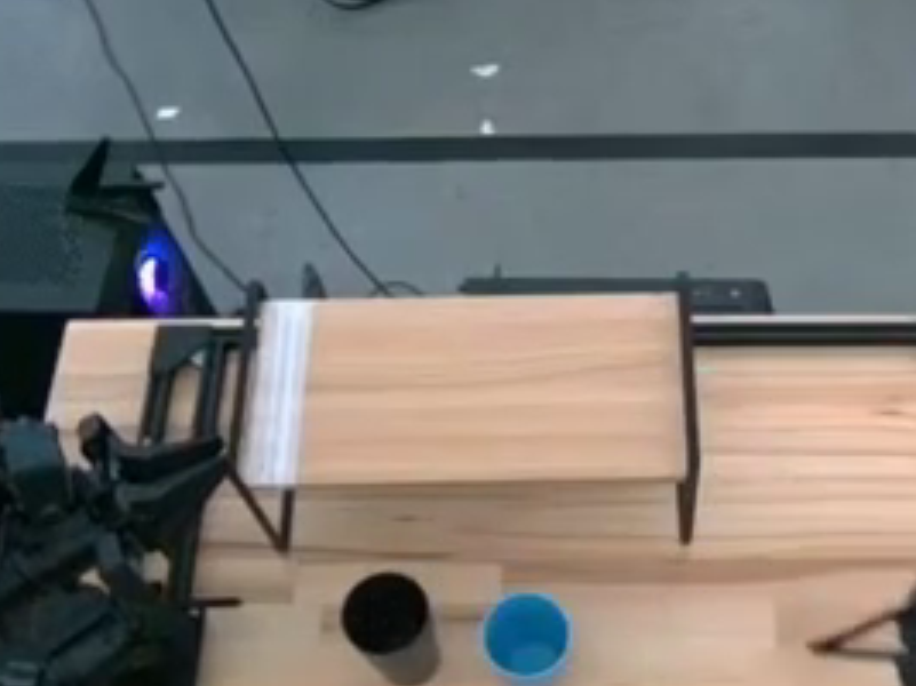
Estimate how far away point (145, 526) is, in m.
0.73
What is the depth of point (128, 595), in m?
0.70
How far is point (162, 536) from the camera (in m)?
0.75
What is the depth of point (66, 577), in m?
0.75
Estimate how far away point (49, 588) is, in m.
0.75
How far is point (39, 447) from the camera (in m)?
0.71
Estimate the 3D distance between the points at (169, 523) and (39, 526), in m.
0.08
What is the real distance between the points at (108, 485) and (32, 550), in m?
0.07
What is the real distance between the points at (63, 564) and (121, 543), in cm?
7.9
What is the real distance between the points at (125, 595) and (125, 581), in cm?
1.2
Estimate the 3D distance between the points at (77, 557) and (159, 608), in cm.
7.9
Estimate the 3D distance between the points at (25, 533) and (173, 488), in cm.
10.0
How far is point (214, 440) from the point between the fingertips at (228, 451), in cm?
1.4
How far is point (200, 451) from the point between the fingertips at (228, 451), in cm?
2.2
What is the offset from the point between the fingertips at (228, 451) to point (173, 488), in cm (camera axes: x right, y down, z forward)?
-2.7, 2.7, -3.0
